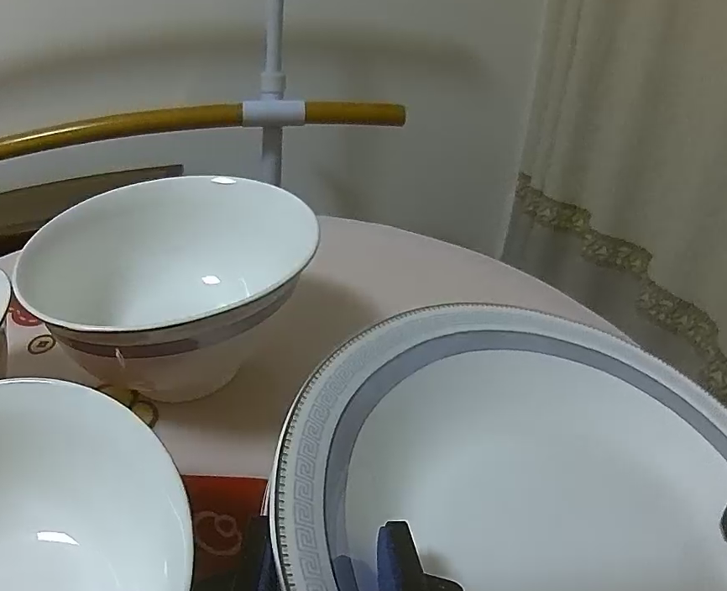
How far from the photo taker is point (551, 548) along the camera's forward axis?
15.2 cm

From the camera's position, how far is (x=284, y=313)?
28.2cm

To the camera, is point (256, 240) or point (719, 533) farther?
point (256, 240)

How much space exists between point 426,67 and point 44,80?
3.428 ft

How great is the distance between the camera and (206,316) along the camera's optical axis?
0.550ft

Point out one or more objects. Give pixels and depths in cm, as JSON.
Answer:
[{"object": "red mat", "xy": [228, 514], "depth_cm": 17.3}, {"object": "round pink table", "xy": [405, 270], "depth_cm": 32.9}]

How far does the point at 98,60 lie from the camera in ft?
3.760

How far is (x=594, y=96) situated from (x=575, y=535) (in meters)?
1.214

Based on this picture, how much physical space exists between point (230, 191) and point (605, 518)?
0.218 metres

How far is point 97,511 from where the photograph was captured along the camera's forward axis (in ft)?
0.428

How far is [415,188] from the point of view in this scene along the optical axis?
5.289 ft

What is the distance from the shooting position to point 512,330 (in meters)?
0.211

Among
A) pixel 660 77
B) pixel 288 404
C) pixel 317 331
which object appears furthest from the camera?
pixel 660 77

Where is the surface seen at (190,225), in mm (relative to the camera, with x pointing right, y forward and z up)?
(-84, 248, 37)

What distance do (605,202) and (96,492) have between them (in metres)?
1.224

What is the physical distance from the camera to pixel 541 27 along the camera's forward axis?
138.7 centimetres

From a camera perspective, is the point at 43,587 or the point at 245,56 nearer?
the point at 43,587

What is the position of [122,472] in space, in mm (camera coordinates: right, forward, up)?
(-67, 128, -47)
